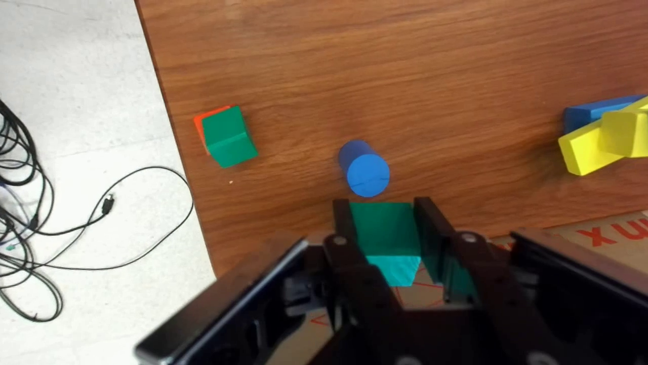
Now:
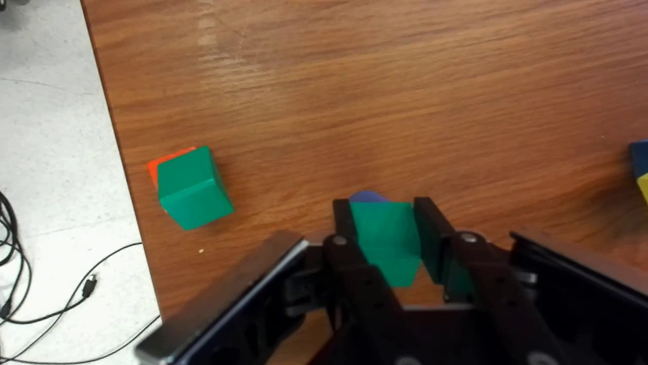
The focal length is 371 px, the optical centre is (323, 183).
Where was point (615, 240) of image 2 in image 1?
[543, 182]
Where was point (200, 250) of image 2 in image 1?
[230, 181]
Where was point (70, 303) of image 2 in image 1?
[91, 218]
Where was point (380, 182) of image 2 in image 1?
[368, 134]
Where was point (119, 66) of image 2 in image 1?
[162, 34]
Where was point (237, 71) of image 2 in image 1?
[258, 41]
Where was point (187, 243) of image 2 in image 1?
[220, 176]
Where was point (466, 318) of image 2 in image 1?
on the gripper
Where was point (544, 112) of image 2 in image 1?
[500, 81]
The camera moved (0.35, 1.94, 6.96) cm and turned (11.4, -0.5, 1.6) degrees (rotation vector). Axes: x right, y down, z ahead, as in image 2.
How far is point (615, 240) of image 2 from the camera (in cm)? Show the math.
In image 1: (543, 182)
Lens distortion: small
Without the rotation = (543, 182) rotated by (-11.4, 0.5, -1.6) degrees = (552, 251)
Shift in x = 552 - 615 = -63 px
Pixels from centre = 552 - 323 = 229 px
Depth = (focal length * move right - pixels from centre * move ahead) / shift = (371 * 0.35 - 229 * 6.96) / (-63) = (129.85 - 1593.84) / (-63) = -1463.99 / (-63) = 23.2 cm
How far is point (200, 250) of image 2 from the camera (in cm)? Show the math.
In image 1: (230, 181)
Lens distortion: small
Without the rotation = (230, 181) rotated by (-11.4, 0.5, -1.6) degrees = (233, 258)
Shift in x = 233 - 200 = 33 px
Pixels from centre = 233 - 323 = -90 px
Depth = (focal length * move right - pixels from centre * move ahead) / shift = (371 * 0.35 - (-90) * 6.96) / 33 = (129.85 - (-626.4)) / 33 = 756.25 / 33 = 22.9 cm
